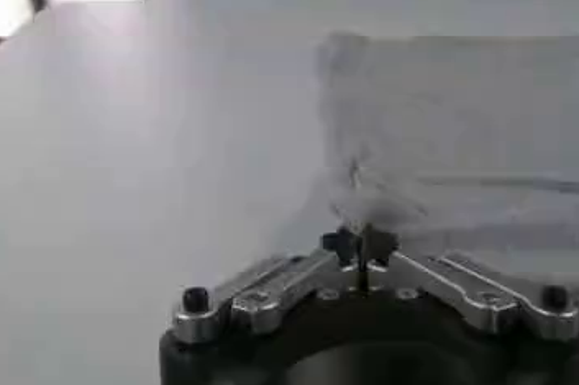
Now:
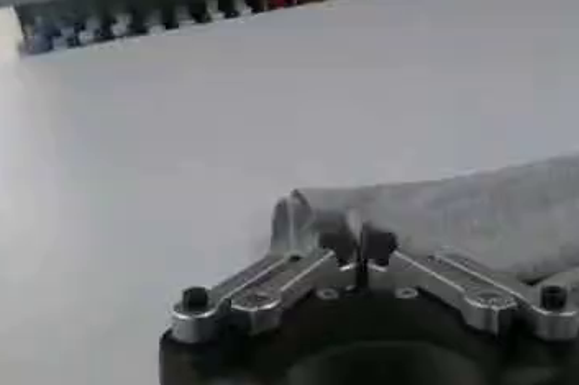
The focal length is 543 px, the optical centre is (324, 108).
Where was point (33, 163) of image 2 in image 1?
[210, 71]
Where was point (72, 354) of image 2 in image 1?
[234, 178]
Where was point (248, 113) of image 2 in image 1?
[358, 63]
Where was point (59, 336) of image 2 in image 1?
[227, 168]
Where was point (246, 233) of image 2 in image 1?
[342, 137]
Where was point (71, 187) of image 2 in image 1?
[234, 91]
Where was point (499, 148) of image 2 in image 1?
[531, 118]
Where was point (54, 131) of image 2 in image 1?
[223, 53]
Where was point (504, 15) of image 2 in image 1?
out of view
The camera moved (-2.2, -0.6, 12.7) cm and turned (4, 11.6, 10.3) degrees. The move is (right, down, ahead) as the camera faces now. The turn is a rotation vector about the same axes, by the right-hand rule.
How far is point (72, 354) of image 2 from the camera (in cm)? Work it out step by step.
Same point in image 1: (234, 178)
Lens distortion: small
With the camera's turn undone = (234, 178) rotated by (-4, -11.6, -10.3) degrees = (133, 248)
Shift in y = 248 - 354 = -106 px
Pixels from centre = 248 - 108 = 140 px
Depth = (focal length * move down - pixels from centre * move ahead) / shift = (543 * (-0.6) - 140 * 12.7) / (-106) = (-325.8 - 1778) / (-106) = -2103.8 / (-106) = 19.8 cm
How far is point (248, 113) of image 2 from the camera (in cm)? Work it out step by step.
Same point in image 1: (358, 63)
Lens distortion: small
With the camera's turn undone = (358, 63) rotated by (-4, -11.6, -10.3) degrees = (243, 105)
Shift in y = 105 - 113 = -8 px, too small to triangulate
Estimated depth ~ 35.3 cm
